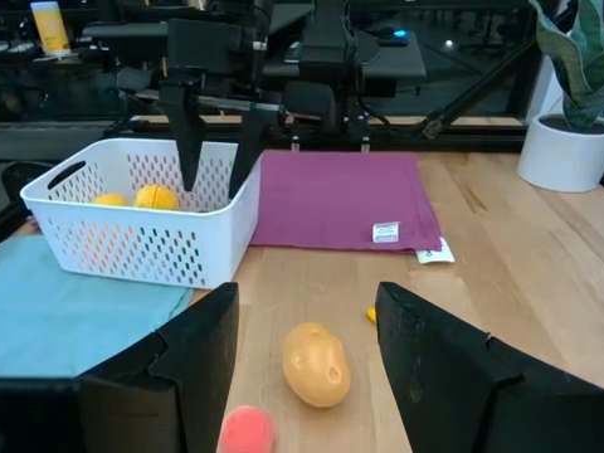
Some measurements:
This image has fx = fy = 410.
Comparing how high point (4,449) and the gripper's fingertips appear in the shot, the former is lower.
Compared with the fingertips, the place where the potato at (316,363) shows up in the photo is lower.
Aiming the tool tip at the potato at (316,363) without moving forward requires 2 cm right and 11 cm down.
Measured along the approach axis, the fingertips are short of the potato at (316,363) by 12 cm.
